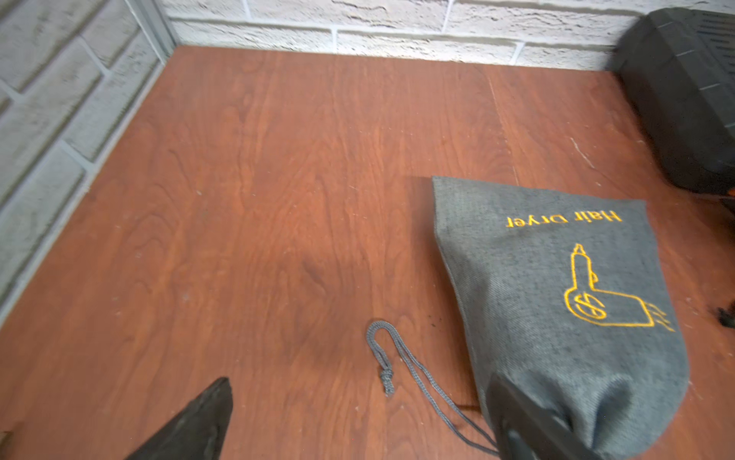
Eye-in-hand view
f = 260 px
On which side, left or right, of the fingers is the grey fabric bag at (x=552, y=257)?
right
How far forward is the grey fabric bag, measured from the fingertips along where the gripper points? Roughly is fine.
12 centimeters
